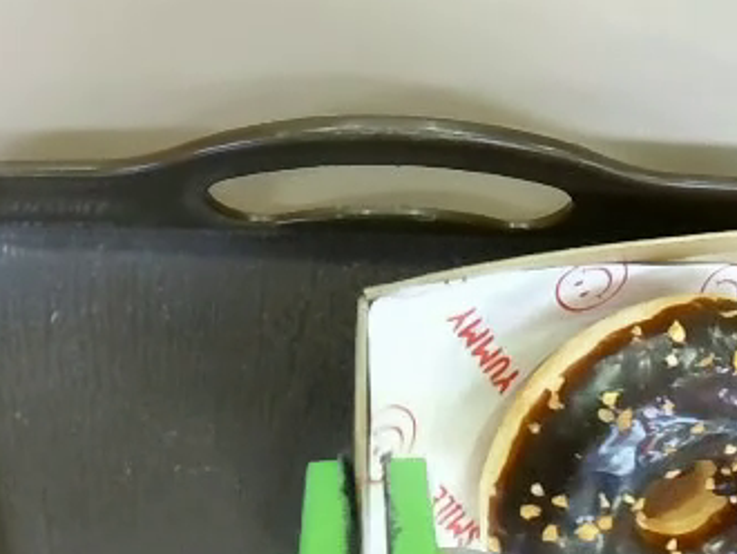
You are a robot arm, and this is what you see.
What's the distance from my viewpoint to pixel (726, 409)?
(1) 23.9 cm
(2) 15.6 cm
2
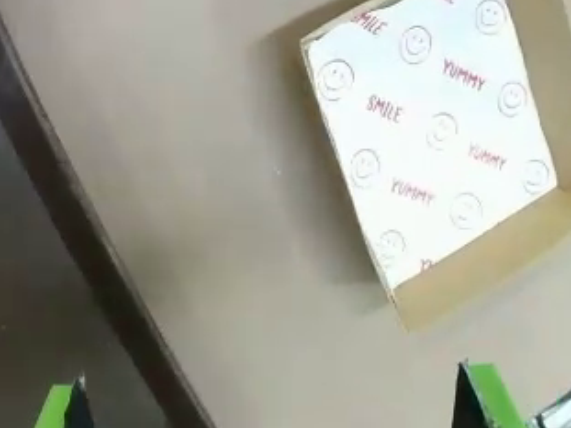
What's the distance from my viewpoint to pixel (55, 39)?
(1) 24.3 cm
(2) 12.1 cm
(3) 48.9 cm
1
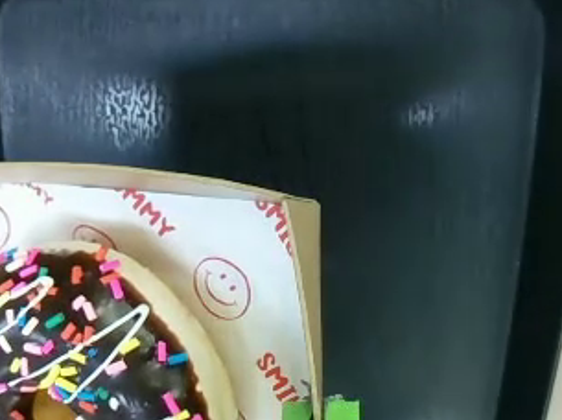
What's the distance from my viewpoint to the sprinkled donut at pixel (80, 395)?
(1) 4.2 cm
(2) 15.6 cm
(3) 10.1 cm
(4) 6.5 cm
2
